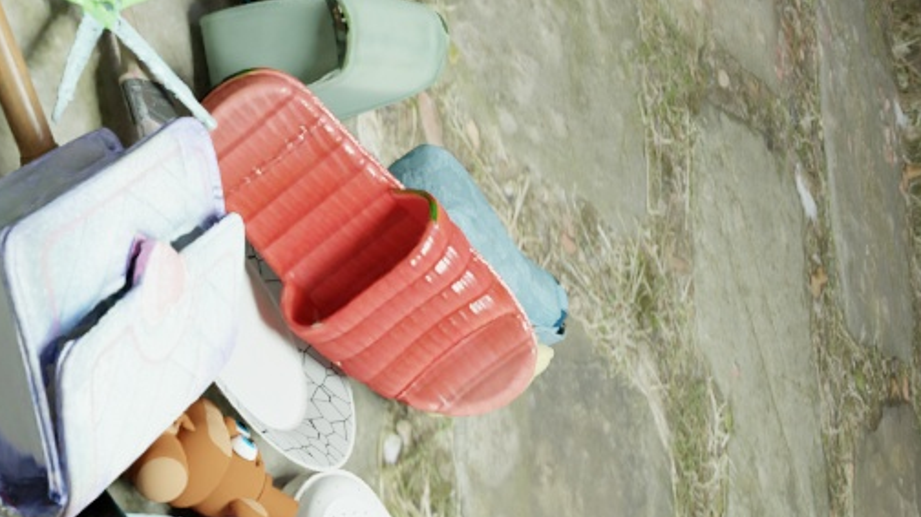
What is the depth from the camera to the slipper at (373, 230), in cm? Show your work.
Opposite edges: (205, 100), (531, 382)
Actual size parallel to the image plane ≈ 23.1 cm
Size in the image = √((531 − 205)² + (382 − 100)²) = 431 px
Focal length ≈ 1680 px
Distance from the camera = focal length × actual size / size in the image = 1680 × 23.1 / 431 = 90.0 cm
